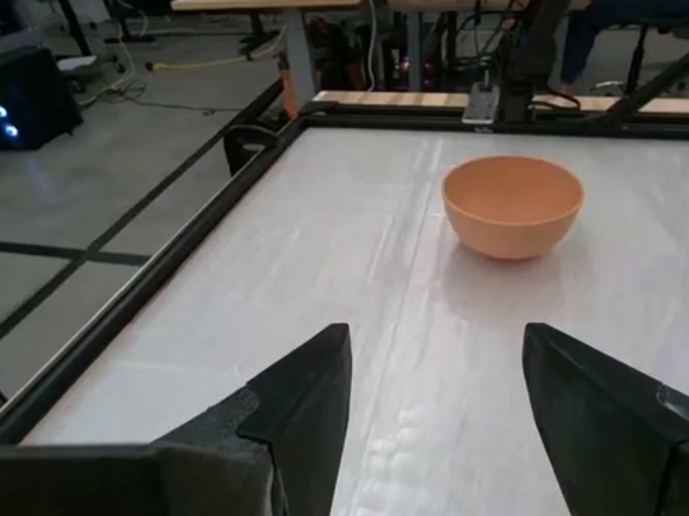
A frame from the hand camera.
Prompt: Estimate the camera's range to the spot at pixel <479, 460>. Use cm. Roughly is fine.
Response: Around 35 centimeters.

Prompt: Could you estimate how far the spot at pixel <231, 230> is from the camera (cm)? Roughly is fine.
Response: Roughly 65 centimeters from the viewpoint.

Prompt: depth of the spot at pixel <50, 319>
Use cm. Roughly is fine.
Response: Approximately 179 centimeters.

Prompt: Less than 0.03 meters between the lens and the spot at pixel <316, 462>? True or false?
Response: false

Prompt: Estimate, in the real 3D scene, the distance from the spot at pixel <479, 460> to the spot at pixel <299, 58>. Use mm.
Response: Estimated: 2149 millimeters.

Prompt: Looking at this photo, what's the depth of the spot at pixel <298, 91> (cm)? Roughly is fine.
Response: It's about 233 centimeters away.

